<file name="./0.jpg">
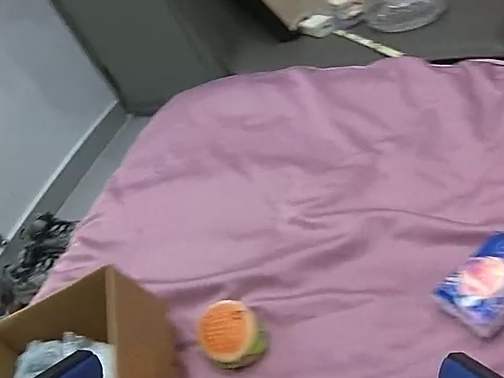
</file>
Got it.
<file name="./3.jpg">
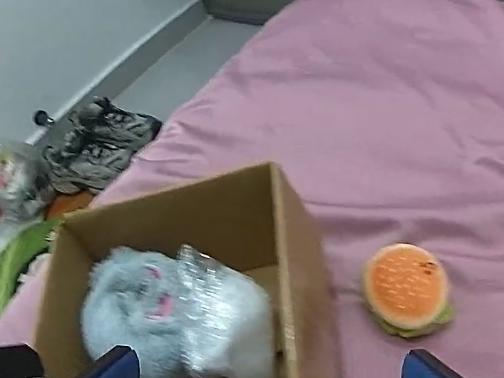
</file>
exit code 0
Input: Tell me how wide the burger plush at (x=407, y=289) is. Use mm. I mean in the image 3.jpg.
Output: Roughly 50 mm.
